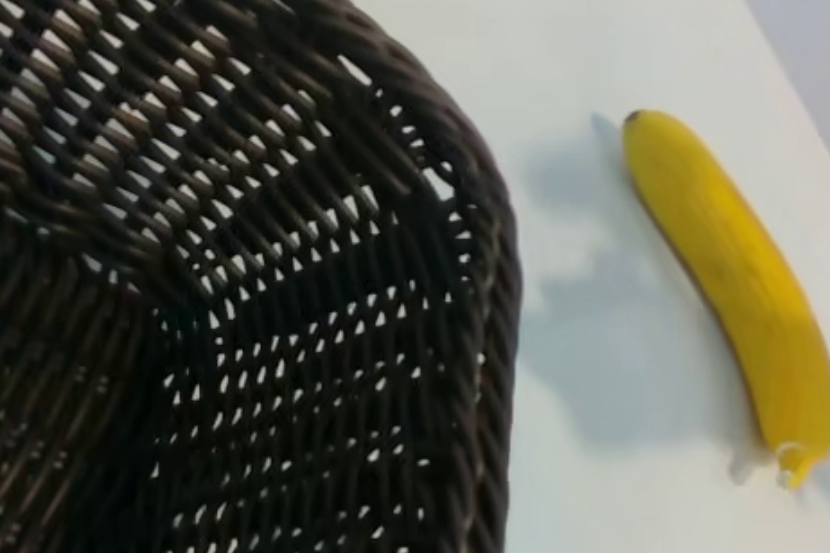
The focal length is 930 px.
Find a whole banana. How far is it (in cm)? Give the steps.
Pixel: (733, 270)
Edges: (654, 110), (828, 459)
Apparent size = √((828 - 654)² + (459 - 110)²) = 390 px
Real size ≈ 17.9 cm
Distance from the camera = focal length · real size / apparent size = 930 · 17.9 / 390 = 42.7 cm
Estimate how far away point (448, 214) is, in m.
0.208
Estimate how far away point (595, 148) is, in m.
0.441
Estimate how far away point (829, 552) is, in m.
0.457
